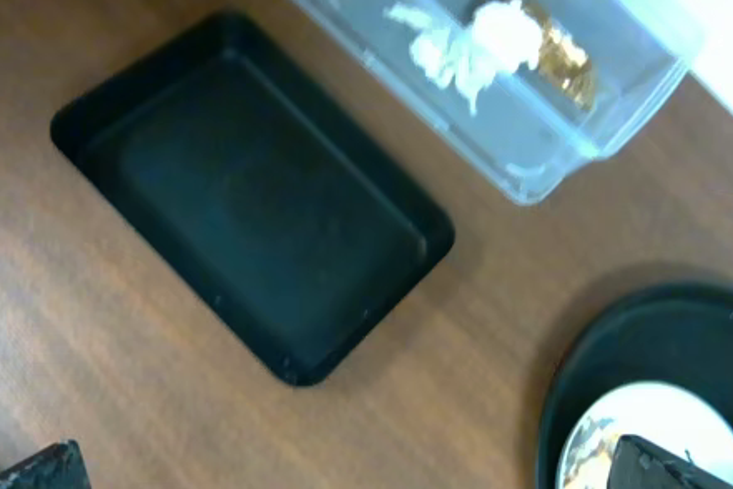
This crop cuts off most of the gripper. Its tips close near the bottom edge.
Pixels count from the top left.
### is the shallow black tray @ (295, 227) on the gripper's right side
no

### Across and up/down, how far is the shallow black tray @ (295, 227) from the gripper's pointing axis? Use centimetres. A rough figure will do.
left 5 cm, down 8 cm

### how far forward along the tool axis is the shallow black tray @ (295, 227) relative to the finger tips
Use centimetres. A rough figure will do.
roughly 34 cm

